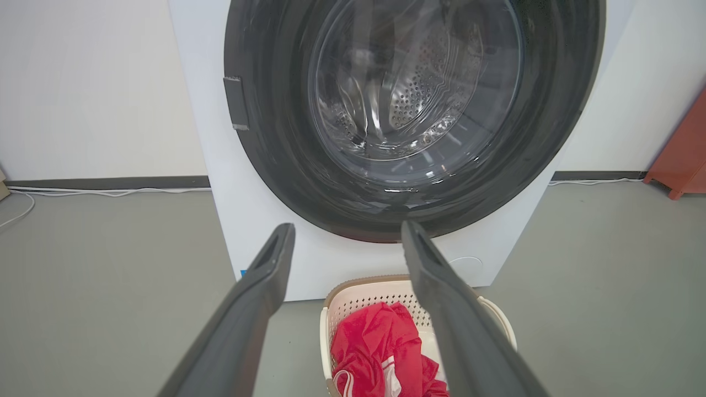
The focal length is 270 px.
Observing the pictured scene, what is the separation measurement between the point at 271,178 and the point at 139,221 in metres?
0.68

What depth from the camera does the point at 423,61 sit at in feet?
1.34

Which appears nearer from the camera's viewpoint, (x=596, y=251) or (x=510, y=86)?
(x=510, y=86)

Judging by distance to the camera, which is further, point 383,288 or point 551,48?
point 383,288

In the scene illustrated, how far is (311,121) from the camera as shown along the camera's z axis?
41.2cm

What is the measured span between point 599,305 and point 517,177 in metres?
0.59

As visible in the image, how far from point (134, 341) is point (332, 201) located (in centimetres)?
51.6

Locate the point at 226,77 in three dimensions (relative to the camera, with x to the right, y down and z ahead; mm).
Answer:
(-165, -176, 353)

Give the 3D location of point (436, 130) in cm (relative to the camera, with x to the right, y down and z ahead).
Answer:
(15.1, -13.9, 47.4)

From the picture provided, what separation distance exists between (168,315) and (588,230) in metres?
1.43

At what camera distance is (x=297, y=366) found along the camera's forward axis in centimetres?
52.7

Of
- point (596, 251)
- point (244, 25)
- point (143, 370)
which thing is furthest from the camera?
point (596, 251)

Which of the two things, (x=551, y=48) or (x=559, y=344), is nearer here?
(x=551, y=48)

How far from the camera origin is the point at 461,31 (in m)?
0.38

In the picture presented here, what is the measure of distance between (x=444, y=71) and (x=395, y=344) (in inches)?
18.89

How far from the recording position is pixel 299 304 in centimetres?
64.4

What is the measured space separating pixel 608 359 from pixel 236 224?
0.89 metres

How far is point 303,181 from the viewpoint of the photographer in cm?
44.8

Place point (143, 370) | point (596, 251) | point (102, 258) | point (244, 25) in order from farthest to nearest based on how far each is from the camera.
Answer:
point (596, 251), point (102, 258), point (143, 370), point (244, 25)

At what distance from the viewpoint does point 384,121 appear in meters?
0.46

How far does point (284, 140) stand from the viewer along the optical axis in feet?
1.34

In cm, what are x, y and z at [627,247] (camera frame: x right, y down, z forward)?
(105.0, 14.6, 95.9)

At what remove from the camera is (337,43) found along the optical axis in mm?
361
